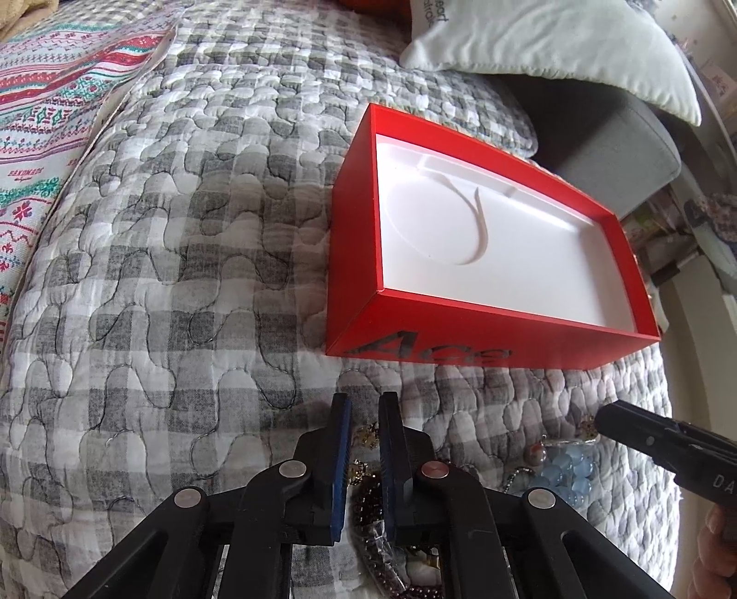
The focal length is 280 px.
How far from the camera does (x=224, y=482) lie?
100mm

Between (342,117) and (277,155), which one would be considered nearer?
(277,155)

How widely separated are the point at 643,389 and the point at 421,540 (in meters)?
0.271

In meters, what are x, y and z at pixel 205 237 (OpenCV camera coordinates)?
(-0.072, -0.031, 0.135)

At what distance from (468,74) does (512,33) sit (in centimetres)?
11.4

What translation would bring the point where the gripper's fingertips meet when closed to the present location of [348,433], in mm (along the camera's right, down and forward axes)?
(-6, 4, -28)

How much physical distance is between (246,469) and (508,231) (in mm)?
157

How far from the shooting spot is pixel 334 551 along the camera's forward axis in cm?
10.1

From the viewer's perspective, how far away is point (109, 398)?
9.5 cm

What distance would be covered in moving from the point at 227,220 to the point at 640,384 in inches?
12.73

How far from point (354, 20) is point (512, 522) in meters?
0.540

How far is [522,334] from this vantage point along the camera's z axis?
0.390ft

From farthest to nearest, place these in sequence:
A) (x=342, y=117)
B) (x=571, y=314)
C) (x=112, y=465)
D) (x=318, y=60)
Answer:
1. (x=318, y=60)
2. (x=342, y=117)
3. (x=571, y=314)
4. (x=112, y=465)

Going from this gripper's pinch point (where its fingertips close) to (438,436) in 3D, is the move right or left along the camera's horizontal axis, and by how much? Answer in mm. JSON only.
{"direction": "right", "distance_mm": 30}

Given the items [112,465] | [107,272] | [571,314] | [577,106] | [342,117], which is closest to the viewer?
[112,465]

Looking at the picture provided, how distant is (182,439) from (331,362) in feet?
0.218

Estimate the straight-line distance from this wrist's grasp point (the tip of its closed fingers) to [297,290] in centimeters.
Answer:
5.4

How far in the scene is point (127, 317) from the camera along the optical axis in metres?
0.109

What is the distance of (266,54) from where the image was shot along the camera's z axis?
23.9cm

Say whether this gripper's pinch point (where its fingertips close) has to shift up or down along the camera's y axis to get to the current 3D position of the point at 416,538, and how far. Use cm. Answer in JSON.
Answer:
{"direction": "down", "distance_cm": 1.7}

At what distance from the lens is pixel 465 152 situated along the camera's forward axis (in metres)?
0.148

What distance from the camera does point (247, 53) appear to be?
23.2cm

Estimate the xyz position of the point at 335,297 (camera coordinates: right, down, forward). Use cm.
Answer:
(-1.3, -0.5, 13.2)

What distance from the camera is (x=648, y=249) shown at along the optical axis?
105.2 centimetres

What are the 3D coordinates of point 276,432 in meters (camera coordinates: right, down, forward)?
(-0.034, 0.045, 0.115)

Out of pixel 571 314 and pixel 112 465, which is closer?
pixel 112 465

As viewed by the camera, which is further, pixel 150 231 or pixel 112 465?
pixel 150 231
